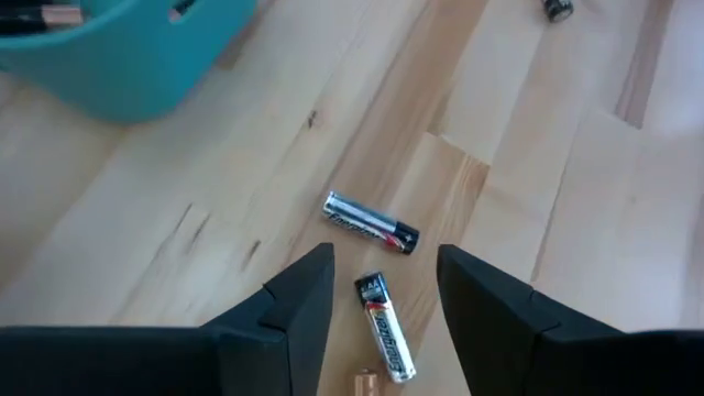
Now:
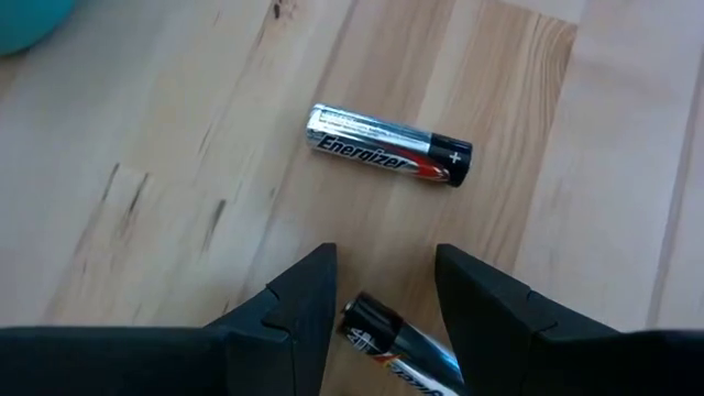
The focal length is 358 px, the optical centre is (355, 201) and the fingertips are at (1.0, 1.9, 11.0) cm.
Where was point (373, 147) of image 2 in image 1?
[361, 224]
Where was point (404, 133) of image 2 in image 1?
[381, 218]
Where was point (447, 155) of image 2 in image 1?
[404, 236]
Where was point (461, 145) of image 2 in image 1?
[413, 231]
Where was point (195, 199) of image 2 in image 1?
[240, 236]
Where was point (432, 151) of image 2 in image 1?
[396, 232]
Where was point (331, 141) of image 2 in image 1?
[337, 216]
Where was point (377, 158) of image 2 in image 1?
[362, 231]
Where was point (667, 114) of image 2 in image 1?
[533, 228]
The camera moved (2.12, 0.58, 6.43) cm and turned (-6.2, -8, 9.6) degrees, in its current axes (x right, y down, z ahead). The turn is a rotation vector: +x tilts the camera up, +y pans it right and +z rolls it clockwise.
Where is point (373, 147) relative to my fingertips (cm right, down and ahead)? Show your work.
In image 1: (361, 224)
Lens distortion: small
Without the rotation = (361, 224) rotated by (6.2, 8, -9.6) degrees = (412, 180)
Disparity in x = 412 - 373 = 39 px
Pixels from centre = 412 - 355 = 57 px
Depth = (focal length * move right - pixels from centre * move ahead) / disparity = (358 * 2.12 - 57 * 6.43) / 39 = (758.96 - 366.51) / 39 = 392.45 / 39 = 10.1 cm
Right of the camera = (x - centre x) * depth / focal length = (373 - 355) * 10.1 / 358 = 0.5 cm
Down from the camera = (y - centre y) * depth / focal length = (147 - 201) * 10.1 / 358 = -1.5 cm
Offset = (right, down, depth) - fingertips = (0.5, -1.5, 10.1) - (1.0, 1.9, 11.0) = (-0.5, -3.4, -0.9) cm
Would the fingertips close on that exact spot? no
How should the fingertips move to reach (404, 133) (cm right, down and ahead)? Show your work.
In image 1: (381, 218)
Lens distortion: small
Without the rotation = (381, 218) rotated by (6.2, 8, -9.6) degrees = (431, 170)
Disparity in y = 170 - 133 = 37 px
Pixels from centre = 170 - 201 = -31 px
Depth = (focal length * move down - pixels from centre * move ahead) / disparity = (358 * 0.58 - (-31) * 6.43) / 37 = (207.64 - (-199.33)) / 37 = 406.97 / 37 = 11.0 cm
Right of the camera = (x - centre x) * depth / focal length = (404 - 355) * 11.0 / 358 = 1.5 cm
Down from the camera = (y - centre y) * depth / focal length = (133 - 201) * 11.0 / 358 = -2.1 cm
Offset = (right, down, depth) - fingertips = (1.5, -2.1, 11.0) - (1.0, 1.9, 11.0) = (0.5, -4.0, 0.0) cm
Would the fingertips close on that exact spot? no
